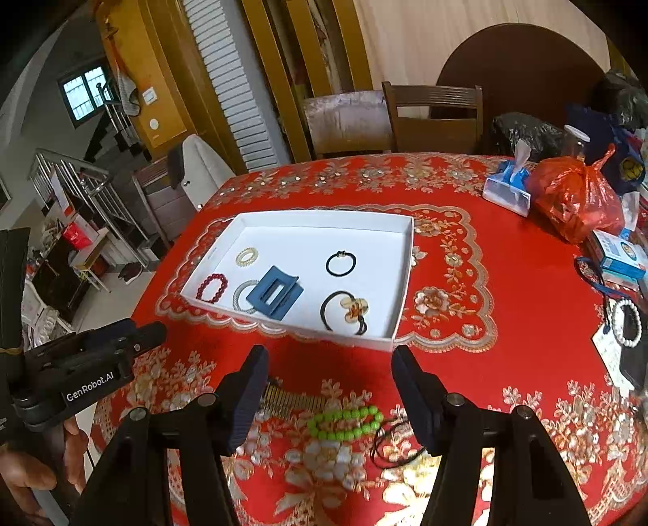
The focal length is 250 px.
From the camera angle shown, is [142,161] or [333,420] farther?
[142,161]

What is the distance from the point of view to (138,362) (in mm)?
337

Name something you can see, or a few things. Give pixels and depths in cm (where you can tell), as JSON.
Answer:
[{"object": "orange plastic bag", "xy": [575, 202]}, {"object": "green bead bracelet", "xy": [345, 422]}, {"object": "blue tissue pack", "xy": [508, 190], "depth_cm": 35.3}, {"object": "gold-toothed comb", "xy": [293, 399], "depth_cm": 26.1}, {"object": "loose black cord", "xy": [392, 444]}]

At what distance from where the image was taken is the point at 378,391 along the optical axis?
248mm

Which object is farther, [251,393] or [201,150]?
[201,150]

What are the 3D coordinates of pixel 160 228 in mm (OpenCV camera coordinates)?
(-820, -287, 1008)

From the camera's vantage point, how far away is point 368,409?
0.235 m

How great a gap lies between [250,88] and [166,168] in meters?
0.520

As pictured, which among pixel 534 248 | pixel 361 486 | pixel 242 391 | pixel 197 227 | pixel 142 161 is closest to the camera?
pixel 242 391

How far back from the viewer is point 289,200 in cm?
52.9

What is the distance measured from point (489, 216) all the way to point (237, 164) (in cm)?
120.3

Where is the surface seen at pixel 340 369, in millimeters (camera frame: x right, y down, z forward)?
(16, 94, 274)

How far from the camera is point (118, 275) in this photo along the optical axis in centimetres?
209.9

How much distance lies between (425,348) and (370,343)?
0.067 metres

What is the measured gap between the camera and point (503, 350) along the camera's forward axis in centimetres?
23.6

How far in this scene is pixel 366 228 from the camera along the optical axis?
0.404 meters

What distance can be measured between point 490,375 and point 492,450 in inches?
3.46

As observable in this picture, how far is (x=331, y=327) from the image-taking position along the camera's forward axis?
307 millimetres
